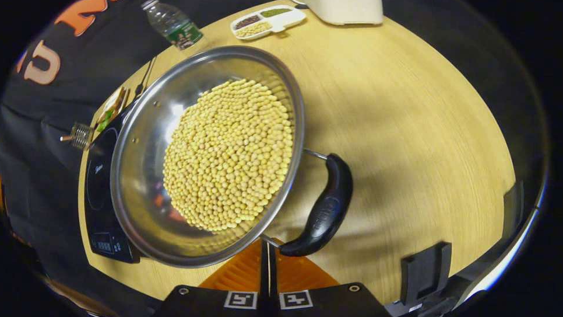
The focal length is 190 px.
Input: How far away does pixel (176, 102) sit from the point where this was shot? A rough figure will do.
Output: 23 centimetres
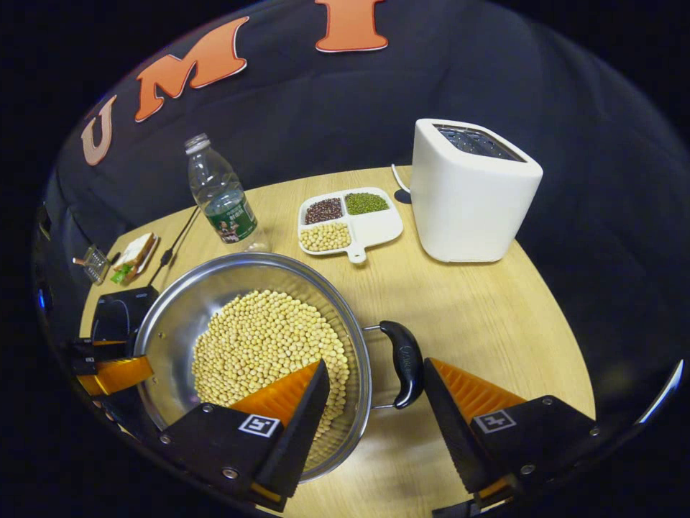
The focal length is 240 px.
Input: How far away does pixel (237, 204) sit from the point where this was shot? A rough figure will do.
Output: 28 centimetres
